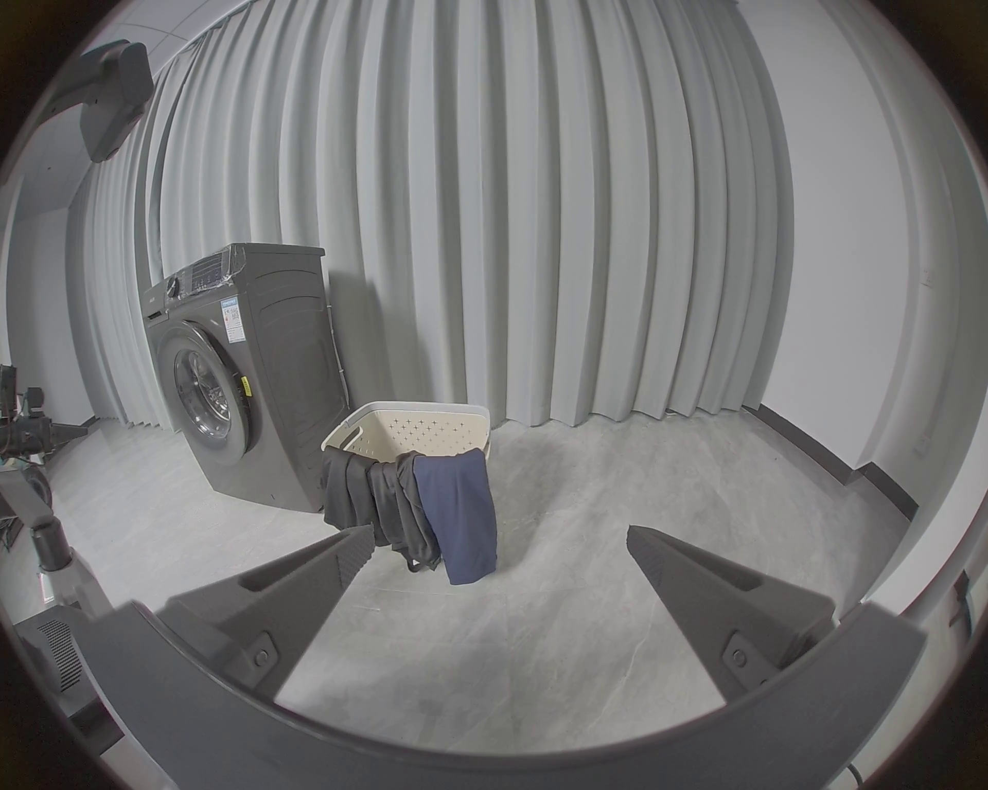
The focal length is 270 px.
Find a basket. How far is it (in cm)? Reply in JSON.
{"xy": [382, 429], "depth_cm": 76.1}
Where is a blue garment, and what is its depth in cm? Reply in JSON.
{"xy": [454, 489], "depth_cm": 46.8}
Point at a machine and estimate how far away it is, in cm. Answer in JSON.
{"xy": [251, 327], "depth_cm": 50.7}
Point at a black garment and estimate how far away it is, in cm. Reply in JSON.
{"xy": [372, 492], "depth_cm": 50.0}
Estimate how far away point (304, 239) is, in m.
0.89
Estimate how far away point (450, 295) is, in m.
1.00
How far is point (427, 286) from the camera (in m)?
1.00
